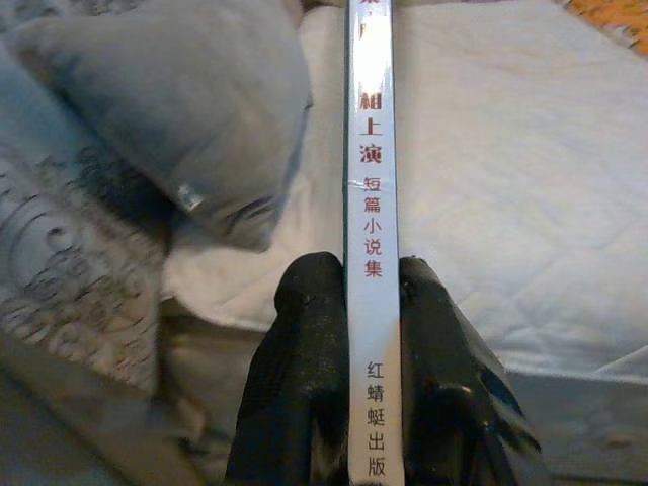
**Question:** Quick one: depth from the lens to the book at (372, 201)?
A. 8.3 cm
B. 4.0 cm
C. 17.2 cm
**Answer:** A

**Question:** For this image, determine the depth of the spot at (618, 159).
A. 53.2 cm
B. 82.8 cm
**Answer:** A

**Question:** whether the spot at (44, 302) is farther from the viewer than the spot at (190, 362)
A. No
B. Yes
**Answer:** A

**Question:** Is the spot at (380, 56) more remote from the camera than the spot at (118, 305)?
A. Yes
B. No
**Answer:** B

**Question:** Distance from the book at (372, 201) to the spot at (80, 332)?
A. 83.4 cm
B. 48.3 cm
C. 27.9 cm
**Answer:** C

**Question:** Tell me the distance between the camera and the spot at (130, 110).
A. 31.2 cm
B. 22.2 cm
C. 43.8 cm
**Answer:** A

